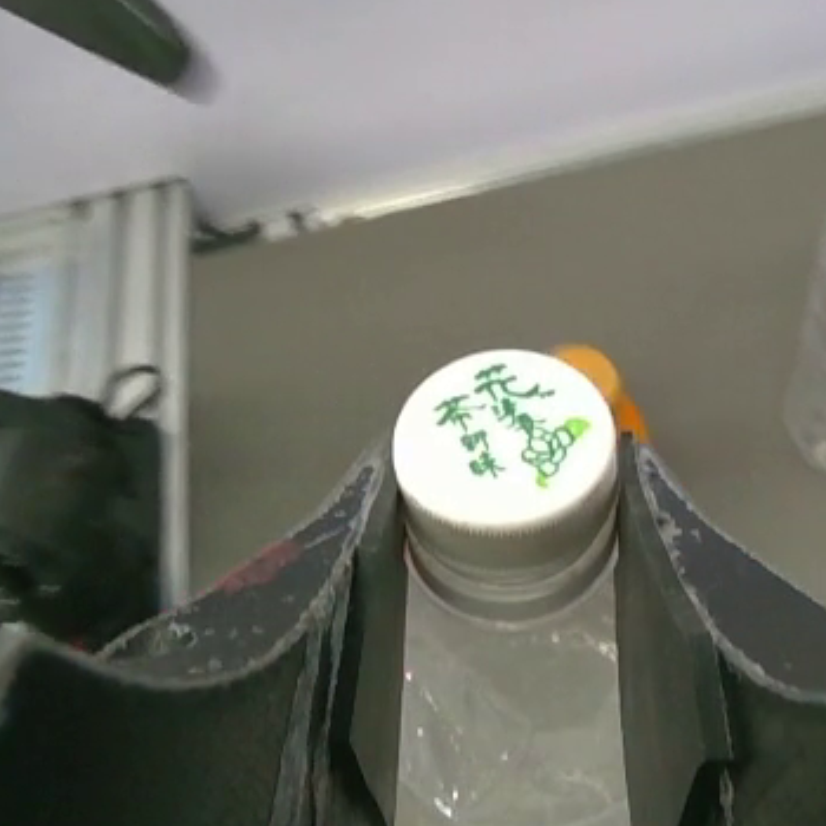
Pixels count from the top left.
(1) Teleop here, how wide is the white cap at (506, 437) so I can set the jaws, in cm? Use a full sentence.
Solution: The span of the white cap at (506, 437) from edge to edge is 2.7 centimeters.
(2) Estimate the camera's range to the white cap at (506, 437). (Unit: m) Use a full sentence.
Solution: In camera coordinates, the white cap at (506, 437) has a depth of 0.119 meters.
